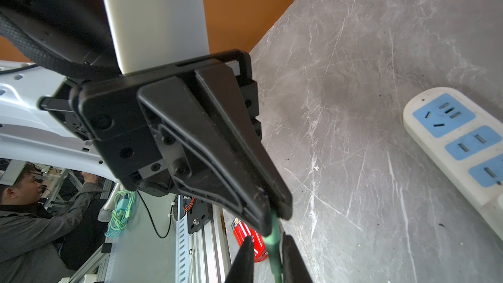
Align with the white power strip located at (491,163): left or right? Right for the white power strip located at (491,163).
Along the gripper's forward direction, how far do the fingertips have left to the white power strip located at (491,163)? Around 66 millimetres forward.
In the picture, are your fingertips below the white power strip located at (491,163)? Yes.
